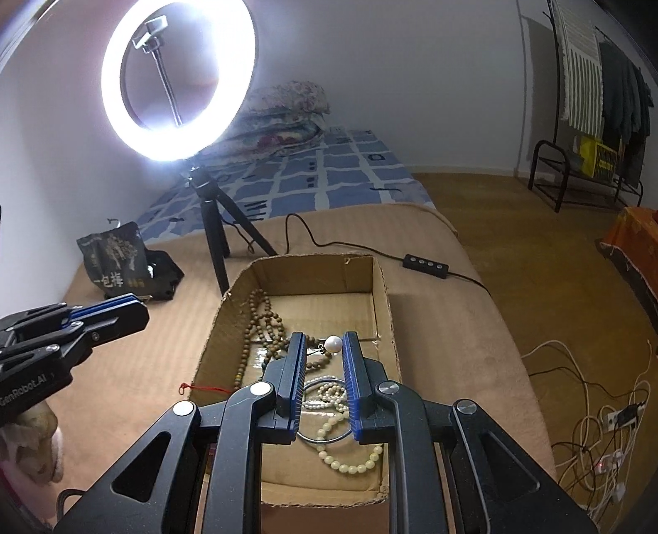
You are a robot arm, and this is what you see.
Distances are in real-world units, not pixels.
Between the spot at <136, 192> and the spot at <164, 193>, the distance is 19.0 cm.
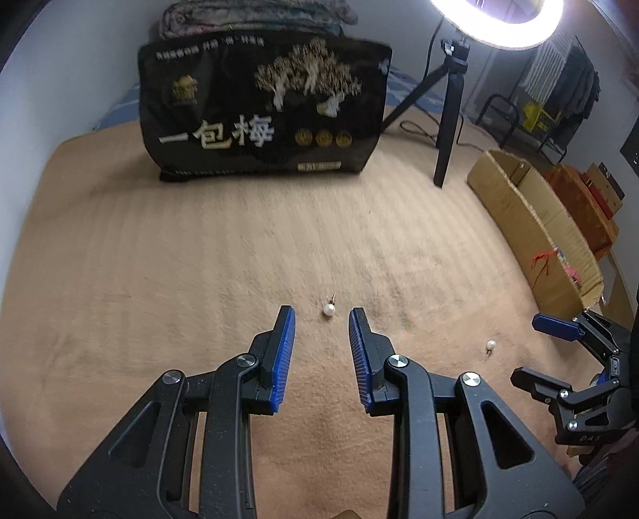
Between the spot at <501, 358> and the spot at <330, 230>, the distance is 20.4 cm.
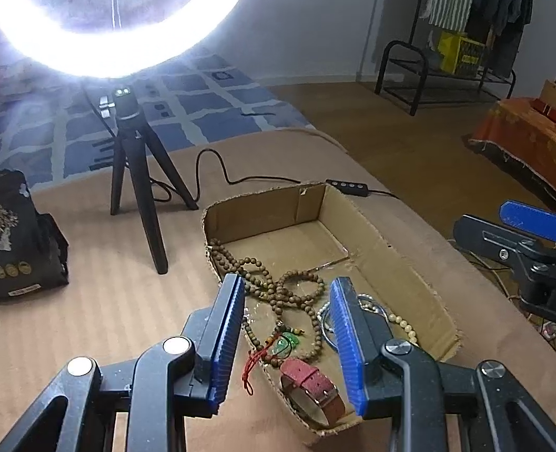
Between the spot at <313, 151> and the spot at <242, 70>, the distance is 126.4 cm.
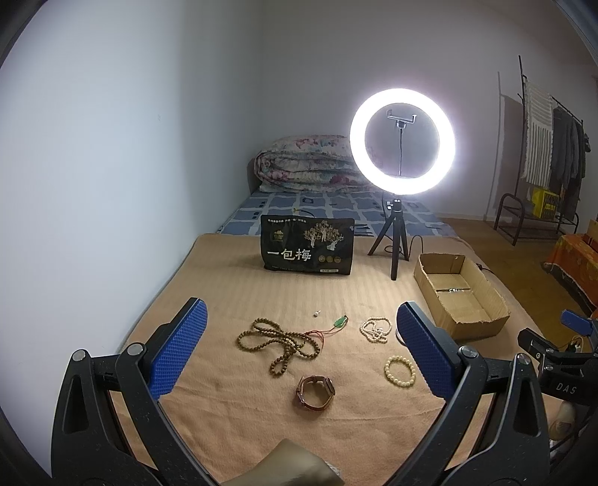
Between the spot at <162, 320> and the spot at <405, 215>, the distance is 104.7 cm.
